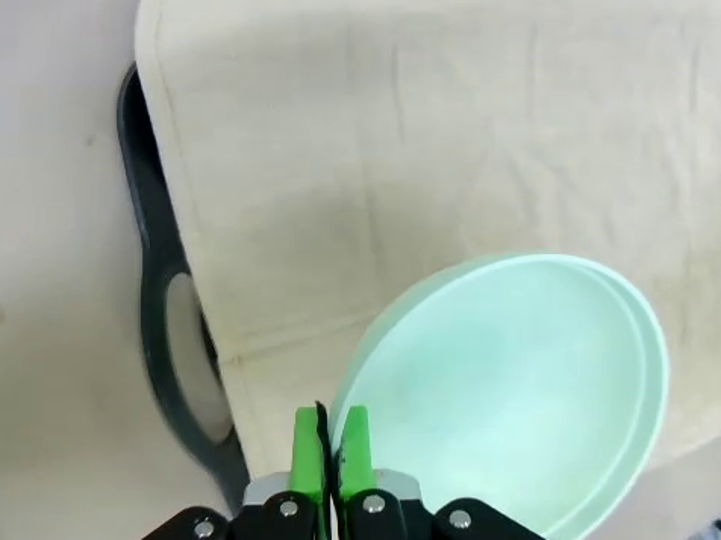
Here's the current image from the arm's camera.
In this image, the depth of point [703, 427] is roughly 371 millimetres.
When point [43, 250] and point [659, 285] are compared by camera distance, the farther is point [659, 285].
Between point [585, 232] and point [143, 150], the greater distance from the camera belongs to point [585, 232].
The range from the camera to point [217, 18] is 237 millimetres.
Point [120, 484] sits 266 millimetres from the camera.
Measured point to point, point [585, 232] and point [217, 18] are 229 millimetres apart.
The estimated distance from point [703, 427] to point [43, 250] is 471 millimetres.
